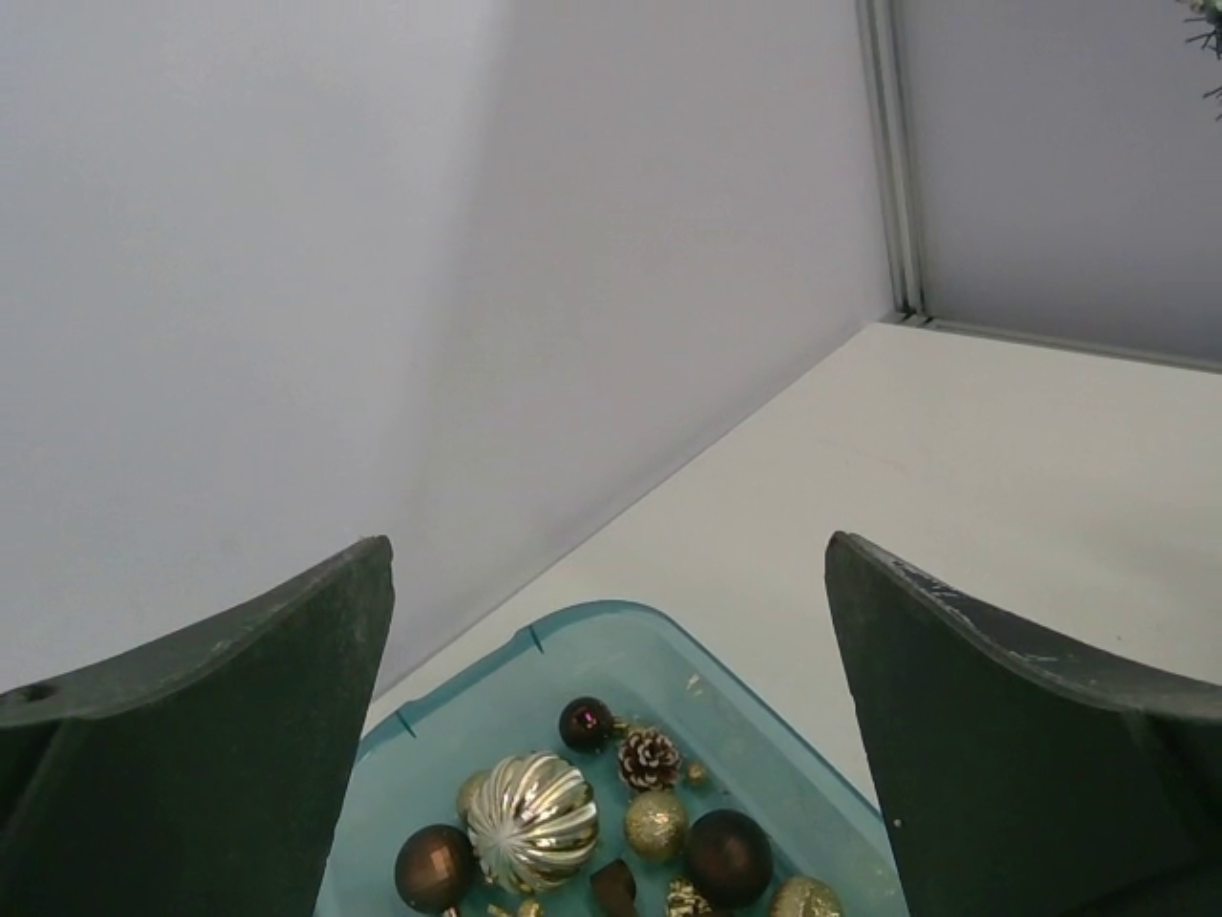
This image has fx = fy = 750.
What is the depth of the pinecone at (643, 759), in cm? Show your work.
True span ≈ 3.8 cm
Opposite edges: (619, 759), (680, 759)
Span in pixels = 680 − 619 = 61 px
Depth = focal length × true span / span in pixels = 750 × 3.8 / 61 = 46.7 cm
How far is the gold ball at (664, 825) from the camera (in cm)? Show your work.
True span ≈ 3.6 cm
Opposite edges: (625, 825), (688, 825)
Span in pixels = 688 − 625 = 63 px
Depth = focal length × true span / span in pixels = 750 × 3.6 / 63 = 42.9 cm
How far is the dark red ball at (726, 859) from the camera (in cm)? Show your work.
True span ≈ 4.6 cm
Opposite edges: (684, 859), (772, 859)
Span in pixels = 772 − 684 = 88 px
Depth = focal length × true span / span in pixels = 750 × 4.6 / 88 = 39.2 cm
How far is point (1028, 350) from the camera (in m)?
0.740
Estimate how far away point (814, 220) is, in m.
0.800
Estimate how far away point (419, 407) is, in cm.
59.5
